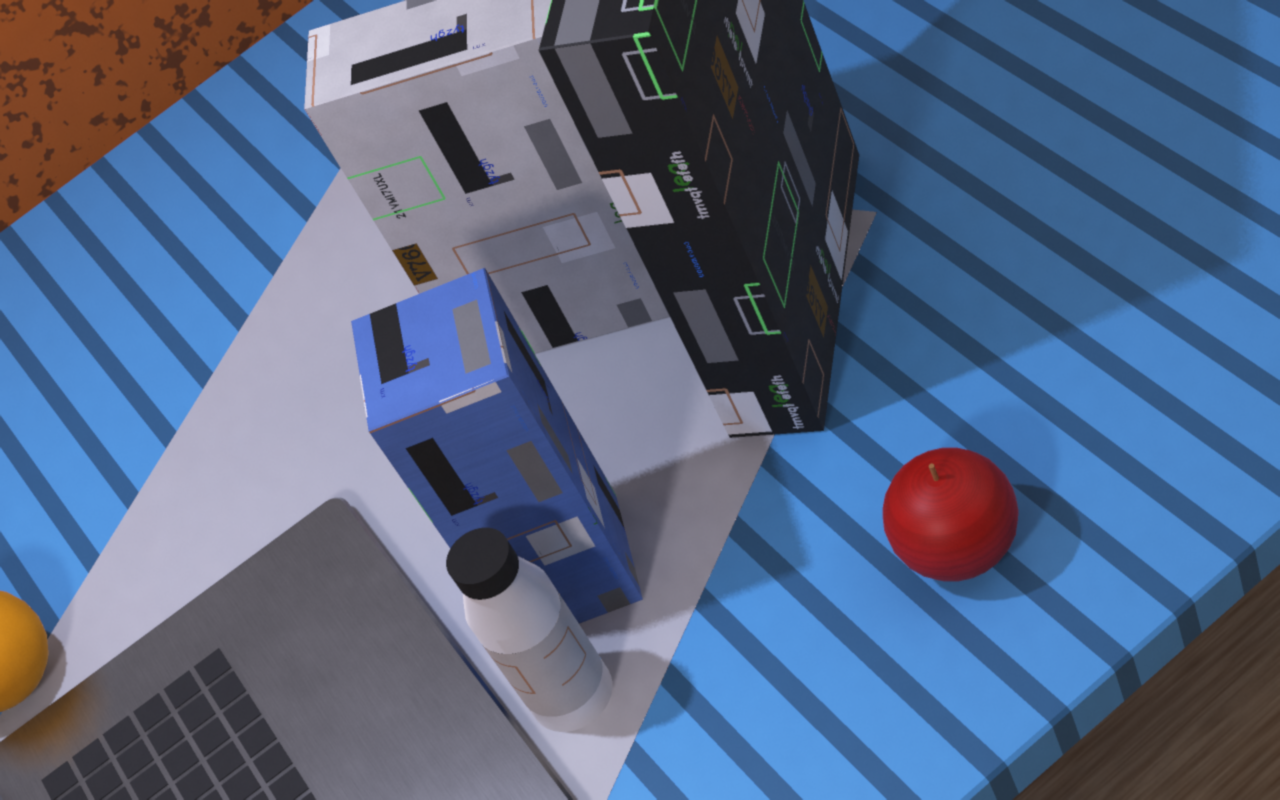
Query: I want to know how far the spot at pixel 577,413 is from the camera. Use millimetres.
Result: Approx. 1172 millimeters.
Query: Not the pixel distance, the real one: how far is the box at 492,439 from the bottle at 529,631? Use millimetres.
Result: Approx. 89 millimeters.
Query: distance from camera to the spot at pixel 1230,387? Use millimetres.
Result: Approx. 1046 millimeters.
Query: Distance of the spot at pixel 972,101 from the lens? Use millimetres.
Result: Approx. 1219 millimeters.
